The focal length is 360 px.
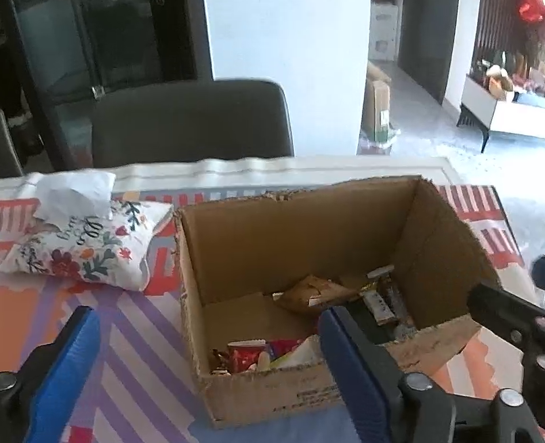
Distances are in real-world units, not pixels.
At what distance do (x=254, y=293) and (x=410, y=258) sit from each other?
6.82 inches

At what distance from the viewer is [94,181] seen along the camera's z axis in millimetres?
377

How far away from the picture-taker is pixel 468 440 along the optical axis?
2.86 inches

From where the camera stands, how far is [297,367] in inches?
7.35

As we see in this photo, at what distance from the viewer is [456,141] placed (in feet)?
6.93

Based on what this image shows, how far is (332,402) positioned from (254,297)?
145mm

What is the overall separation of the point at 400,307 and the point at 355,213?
0.12 metres

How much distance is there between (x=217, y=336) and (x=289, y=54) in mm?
1129

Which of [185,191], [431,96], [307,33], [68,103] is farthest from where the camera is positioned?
[431,96]

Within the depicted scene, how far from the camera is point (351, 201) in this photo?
313 mm

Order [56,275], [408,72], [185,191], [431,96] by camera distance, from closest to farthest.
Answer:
[56,275] → [185,191] → [431,96] → [408,72]

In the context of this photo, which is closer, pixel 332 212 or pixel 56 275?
pixel 332 212

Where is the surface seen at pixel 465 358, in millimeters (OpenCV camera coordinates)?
(224, 150, 336)

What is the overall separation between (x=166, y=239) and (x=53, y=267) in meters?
0.15

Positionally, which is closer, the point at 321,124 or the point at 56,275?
the point at 56,275

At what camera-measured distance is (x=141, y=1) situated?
107.1 cm

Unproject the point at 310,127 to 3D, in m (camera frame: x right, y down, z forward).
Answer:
(0.164, -0.385, 1.427)

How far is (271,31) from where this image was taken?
1134 mm

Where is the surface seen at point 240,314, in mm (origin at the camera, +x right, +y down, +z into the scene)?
(-32, 98, 365)

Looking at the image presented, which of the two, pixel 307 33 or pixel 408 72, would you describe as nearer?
pixel 307 33

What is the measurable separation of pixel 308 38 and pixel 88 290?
1.14 m

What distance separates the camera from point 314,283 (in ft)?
1.16

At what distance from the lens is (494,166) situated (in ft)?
6.29
